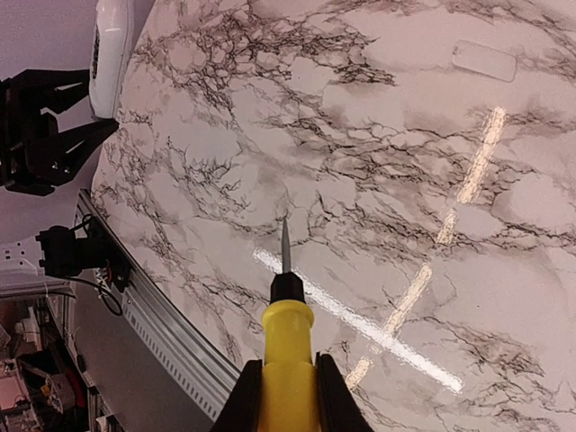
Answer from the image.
distance from the screwdriver located at (x=288, y=328) to the pale flat rectangle located at (x=485, y=60)?
About 279 millimetres.
distance from camera to the screwdriver located at (x=288, y=328)?
About 95 millimetres.
The pale flat rectangle located at (x=485, y=60) — depth?
About 214 millimetres.
I want to know how far the point at (x=427, y=164) is from the camera.
About 252 millimetres.
